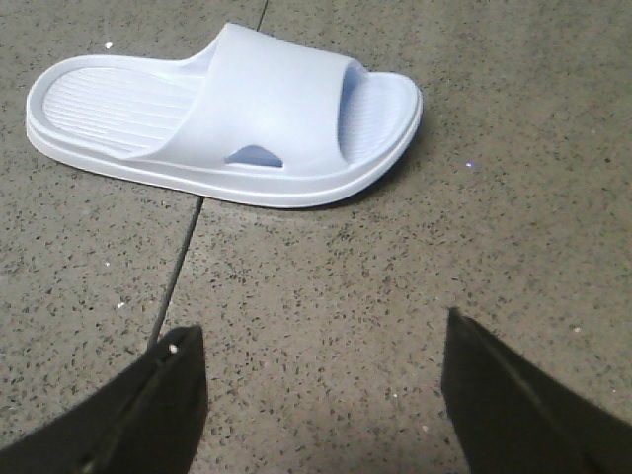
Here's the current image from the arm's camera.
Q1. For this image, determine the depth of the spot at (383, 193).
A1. Depth: 28.4cm.

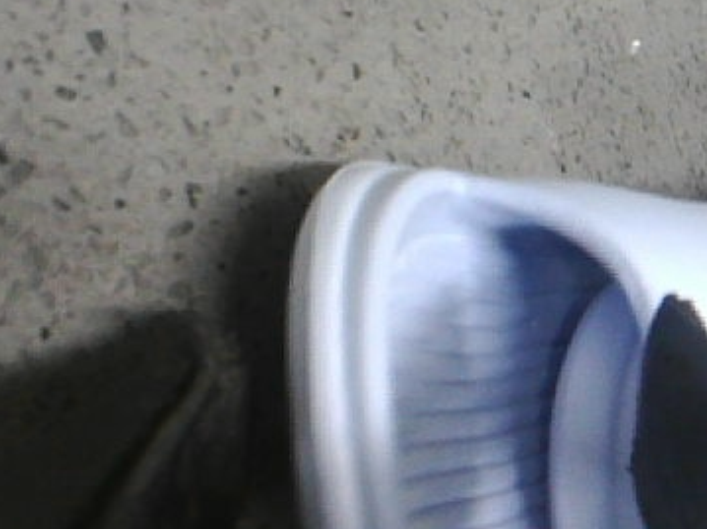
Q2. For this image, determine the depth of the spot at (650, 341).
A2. Depth: 11.4cm.

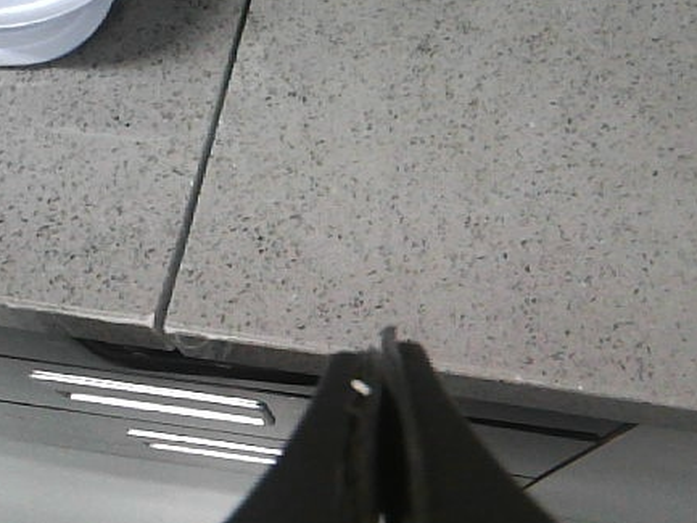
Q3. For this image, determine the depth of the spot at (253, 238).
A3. Depth: 31.9cm.

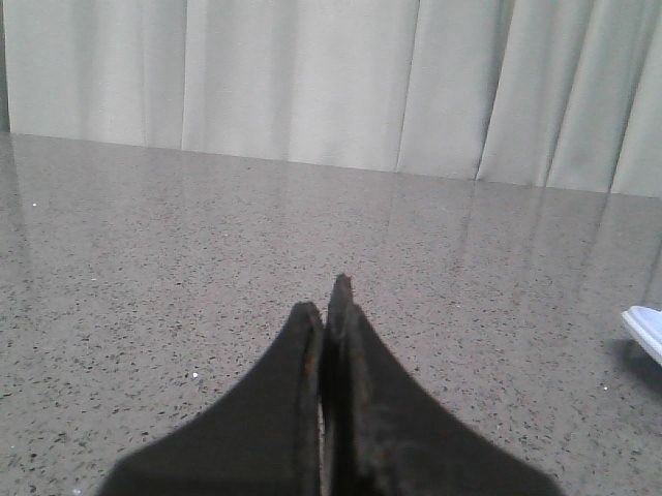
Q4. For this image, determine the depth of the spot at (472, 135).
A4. Depth: 72.2cm.

